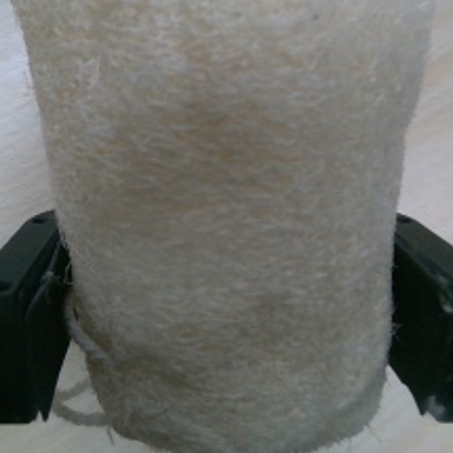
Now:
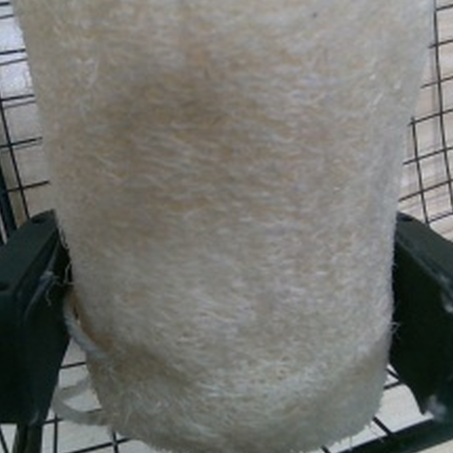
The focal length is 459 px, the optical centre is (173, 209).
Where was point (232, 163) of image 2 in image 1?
moved
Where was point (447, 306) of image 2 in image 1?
on the gripper
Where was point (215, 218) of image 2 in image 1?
moved
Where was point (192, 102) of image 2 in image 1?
moved
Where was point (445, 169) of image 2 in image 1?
out of view
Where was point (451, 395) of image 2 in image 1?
on the gripper
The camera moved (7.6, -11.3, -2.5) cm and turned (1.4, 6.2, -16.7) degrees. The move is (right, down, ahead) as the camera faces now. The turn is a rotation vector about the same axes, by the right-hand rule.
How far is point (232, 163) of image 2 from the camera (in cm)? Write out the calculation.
In image 1: it moved, so can't triangulate
Depth by eye ~ 4.8 cm
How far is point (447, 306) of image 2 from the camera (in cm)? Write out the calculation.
In image 1: it moves with the camera, so can't triangulate
Depth by eye ~ 6.7 cm
